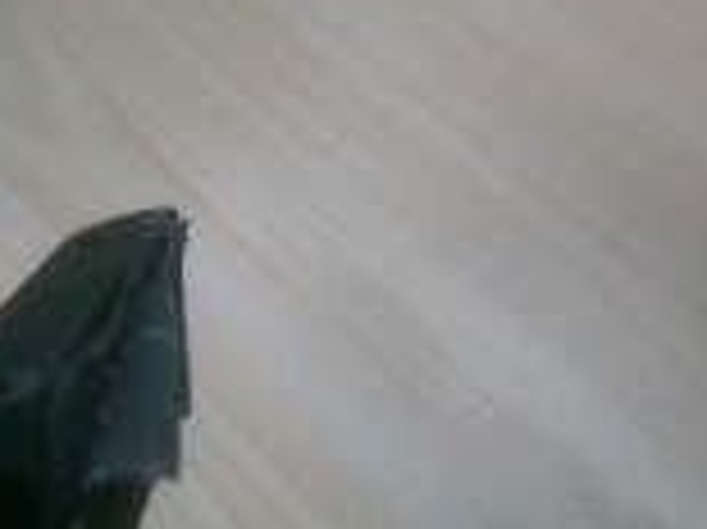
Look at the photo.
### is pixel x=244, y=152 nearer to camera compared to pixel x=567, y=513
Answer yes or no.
no

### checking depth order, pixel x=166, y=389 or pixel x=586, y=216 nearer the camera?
pixel x=166, y=389

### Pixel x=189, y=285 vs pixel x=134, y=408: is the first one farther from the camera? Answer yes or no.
yes

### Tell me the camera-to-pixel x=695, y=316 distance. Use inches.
6

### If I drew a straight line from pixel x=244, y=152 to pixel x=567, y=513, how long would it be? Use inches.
3

